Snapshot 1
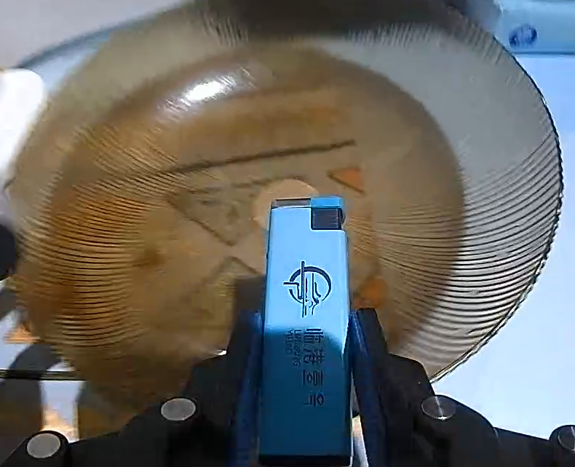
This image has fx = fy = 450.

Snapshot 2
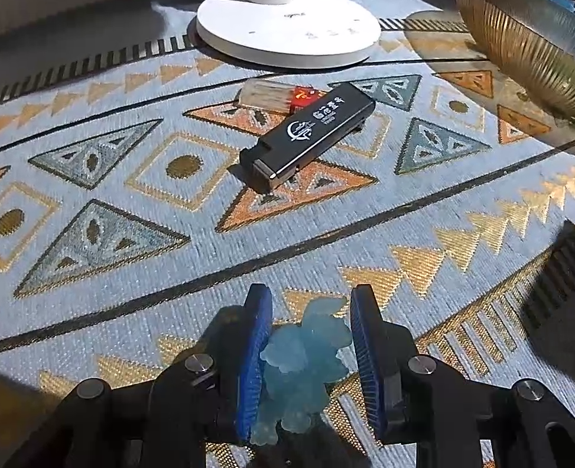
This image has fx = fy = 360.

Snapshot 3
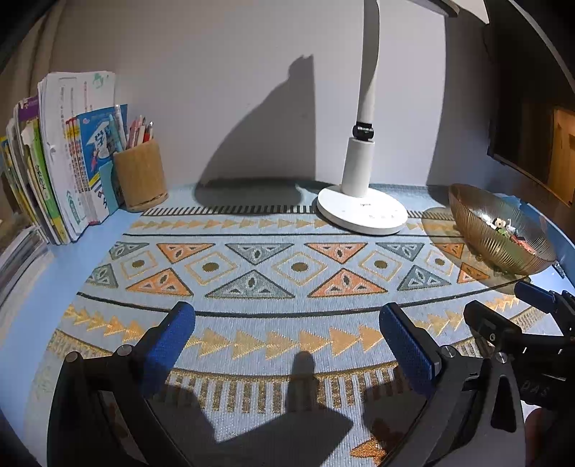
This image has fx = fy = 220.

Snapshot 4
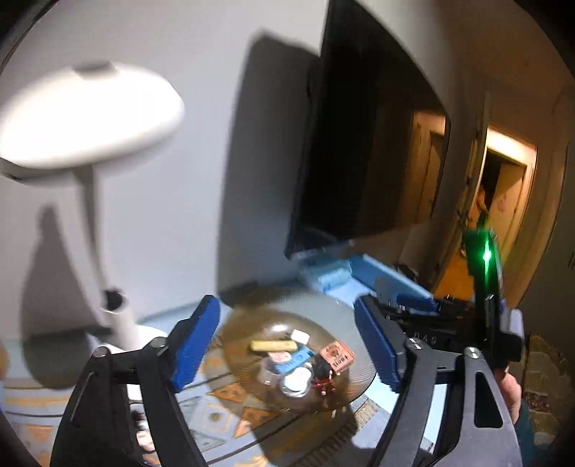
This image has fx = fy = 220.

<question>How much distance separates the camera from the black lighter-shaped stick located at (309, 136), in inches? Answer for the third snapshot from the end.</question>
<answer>6.9 inches</answer>
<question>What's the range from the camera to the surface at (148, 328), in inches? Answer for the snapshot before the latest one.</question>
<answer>6.4 inches</answer>
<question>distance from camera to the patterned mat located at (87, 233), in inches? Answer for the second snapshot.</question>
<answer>5.9 inches</answer>
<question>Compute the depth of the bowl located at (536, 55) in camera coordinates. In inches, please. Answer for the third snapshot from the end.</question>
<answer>8.1 inches</answer>
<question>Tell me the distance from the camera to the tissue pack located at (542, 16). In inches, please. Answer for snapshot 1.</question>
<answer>11.1 inches</answer>
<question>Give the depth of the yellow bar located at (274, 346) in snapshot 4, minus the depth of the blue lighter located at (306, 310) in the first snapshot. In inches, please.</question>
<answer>9.6 inches</answer>
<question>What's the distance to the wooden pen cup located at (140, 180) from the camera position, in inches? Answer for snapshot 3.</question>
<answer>12.6 inches</answer>
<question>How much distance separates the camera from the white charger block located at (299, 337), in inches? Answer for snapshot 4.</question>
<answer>15.3 inches</answer>
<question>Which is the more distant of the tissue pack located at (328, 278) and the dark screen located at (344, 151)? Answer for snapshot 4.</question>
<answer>the tissue pack</answer>
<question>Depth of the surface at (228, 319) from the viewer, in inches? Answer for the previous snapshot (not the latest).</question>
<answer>7.2 inches</answer>
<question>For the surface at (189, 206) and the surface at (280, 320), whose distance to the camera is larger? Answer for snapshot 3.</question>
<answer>the surface at (189, 206)</answer>
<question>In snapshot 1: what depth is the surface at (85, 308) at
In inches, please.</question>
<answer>7.8 inches</answer>
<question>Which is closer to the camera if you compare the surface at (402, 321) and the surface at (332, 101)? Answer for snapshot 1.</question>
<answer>the surface at (402, 321)</answer>
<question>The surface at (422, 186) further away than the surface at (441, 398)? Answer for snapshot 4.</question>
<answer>yes</answer>
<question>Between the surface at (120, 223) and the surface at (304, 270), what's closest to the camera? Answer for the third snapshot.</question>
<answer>the surface at (304, 270)</answer>
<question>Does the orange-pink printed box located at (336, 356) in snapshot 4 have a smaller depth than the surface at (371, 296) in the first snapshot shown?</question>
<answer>no</answer>
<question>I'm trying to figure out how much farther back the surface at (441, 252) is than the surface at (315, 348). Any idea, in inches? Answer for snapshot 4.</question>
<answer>63.1 inches</answer>
